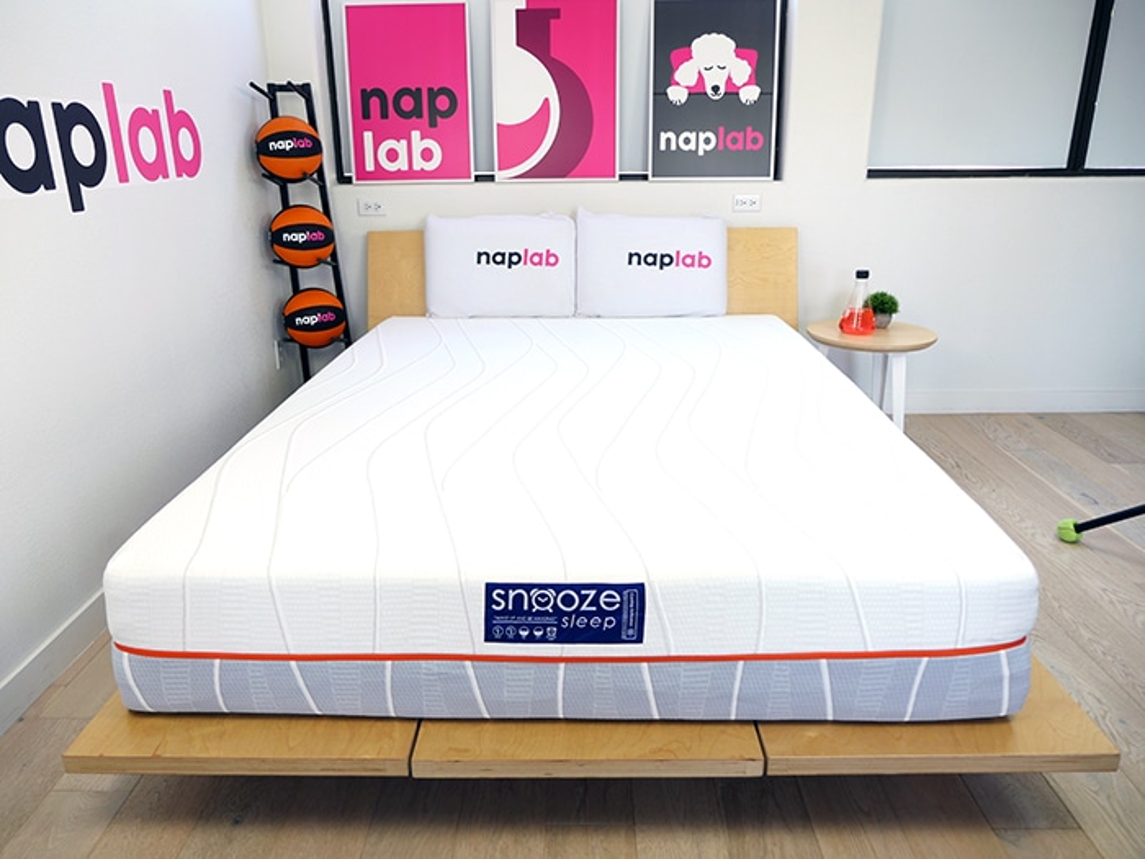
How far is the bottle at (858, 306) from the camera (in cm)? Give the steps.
Edge pixels: (856, 269), (862, 335)
Physical size ≈ 26.0 cm
Size in the image = √((862 - 856)² + (335 - 269)²) = 66 px
Focal length ≈ 790 px
Depth = focal length · physical size / size in the image = 790 · 26.0 / 66 = 311.2 cm
